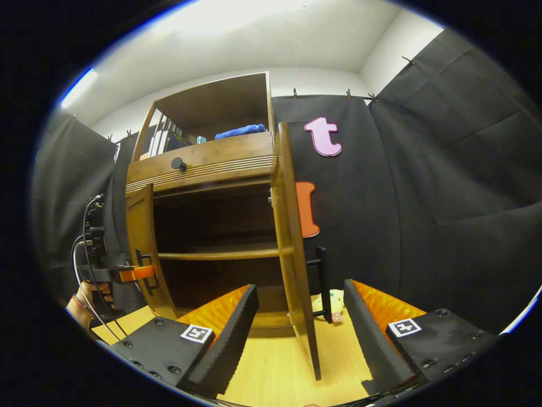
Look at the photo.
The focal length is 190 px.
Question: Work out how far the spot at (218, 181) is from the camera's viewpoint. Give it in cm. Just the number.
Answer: 51.2

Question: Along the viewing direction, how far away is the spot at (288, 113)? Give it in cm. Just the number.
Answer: 106.6

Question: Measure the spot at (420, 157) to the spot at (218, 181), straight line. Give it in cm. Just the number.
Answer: 97.2

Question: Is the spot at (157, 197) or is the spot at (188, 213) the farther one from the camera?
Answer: spot at (188, 213)

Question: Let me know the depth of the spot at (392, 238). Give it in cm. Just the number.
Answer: 85.4

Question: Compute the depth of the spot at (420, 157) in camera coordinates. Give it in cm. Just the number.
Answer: 68.3

